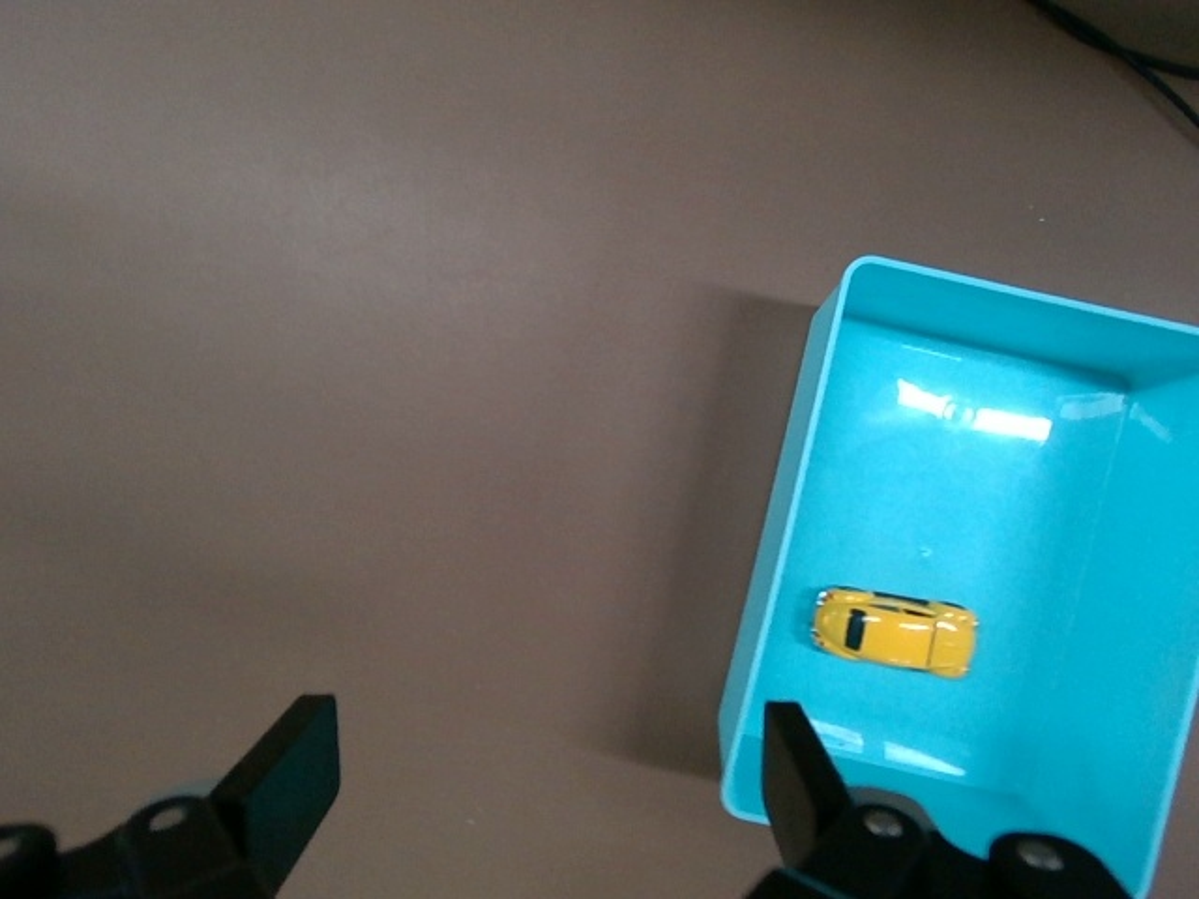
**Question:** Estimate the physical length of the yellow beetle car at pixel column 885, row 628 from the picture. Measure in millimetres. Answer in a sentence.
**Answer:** The length of the yellow beetle car at pixel column 885, row 628 is about 104 millimeters.

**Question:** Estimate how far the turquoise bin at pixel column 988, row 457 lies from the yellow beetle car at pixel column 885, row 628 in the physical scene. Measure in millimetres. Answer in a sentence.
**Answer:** Measured in 3D, the distance from the yellow beetle car at pixel column 885, row 628 to the turquoise bin at pixel column 988, row 457 is 138 millimeters.

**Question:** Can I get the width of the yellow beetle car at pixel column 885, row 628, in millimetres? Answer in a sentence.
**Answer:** A gripper closing on the yellow beetle car at pixel column 885, row 628 needs an opening of about 46 millimeters.

